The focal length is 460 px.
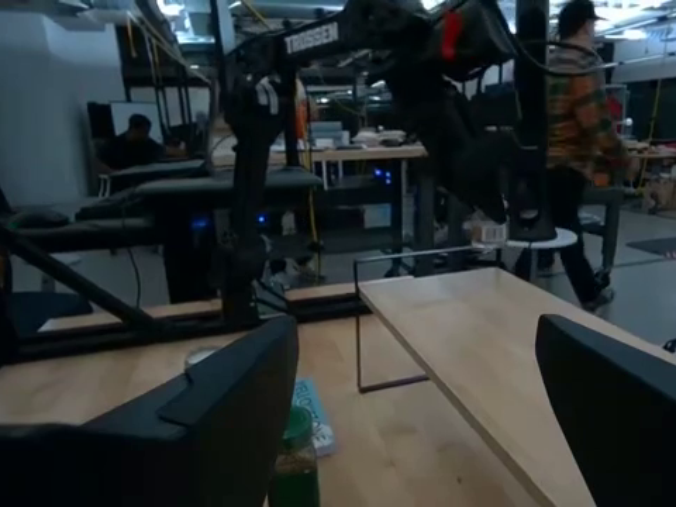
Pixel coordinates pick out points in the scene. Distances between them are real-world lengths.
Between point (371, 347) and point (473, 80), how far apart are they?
0.421 meters

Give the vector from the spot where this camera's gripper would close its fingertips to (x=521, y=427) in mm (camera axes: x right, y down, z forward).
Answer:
(101, 94, 181)

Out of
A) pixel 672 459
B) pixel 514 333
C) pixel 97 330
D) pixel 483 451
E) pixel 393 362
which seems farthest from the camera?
pixel 97 330

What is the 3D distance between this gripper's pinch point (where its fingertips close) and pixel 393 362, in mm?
583

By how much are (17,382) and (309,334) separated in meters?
0.421

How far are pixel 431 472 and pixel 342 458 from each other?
0.306 feet

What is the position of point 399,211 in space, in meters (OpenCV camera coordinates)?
(0.420, -0.280, 3.089)

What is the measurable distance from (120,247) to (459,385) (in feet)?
3.388

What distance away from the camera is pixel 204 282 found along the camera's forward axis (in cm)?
122.8

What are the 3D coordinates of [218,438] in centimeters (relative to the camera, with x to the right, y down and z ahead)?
(-1.7, 2.7, 6.7)

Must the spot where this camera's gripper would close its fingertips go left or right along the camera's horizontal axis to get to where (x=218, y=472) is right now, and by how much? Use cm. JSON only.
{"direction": "left", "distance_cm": 3.6}

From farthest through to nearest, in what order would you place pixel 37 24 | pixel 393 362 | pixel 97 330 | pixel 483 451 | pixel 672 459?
pixel 37 24
pixel 97 330
pixel 393 362
pixel 483 451
pixel 672 459

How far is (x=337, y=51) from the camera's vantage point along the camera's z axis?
1.726 feet

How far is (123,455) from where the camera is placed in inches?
1.85

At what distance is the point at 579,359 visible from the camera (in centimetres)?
8.3

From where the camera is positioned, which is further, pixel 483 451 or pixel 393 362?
pixel 393 362

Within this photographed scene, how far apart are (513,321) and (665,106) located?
19.439 ft

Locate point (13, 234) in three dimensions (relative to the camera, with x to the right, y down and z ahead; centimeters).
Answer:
(-47.7, -2.8, 71.2)

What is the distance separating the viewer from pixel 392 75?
1.548 feet

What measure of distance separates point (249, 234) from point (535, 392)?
0.528 m

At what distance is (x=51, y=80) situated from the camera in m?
4.953

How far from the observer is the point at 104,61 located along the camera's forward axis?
5.080 meters

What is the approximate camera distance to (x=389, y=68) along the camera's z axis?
18.61 inches

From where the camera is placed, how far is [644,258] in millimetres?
3484

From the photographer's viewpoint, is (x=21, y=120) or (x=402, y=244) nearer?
(x=402, y=244)

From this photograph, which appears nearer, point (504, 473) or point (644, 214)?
point (504, 473)

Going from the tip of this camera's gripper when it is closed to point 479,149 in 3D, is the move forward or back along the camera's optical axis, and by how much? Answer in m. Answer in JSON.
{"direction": "forward", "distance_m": 0.347}
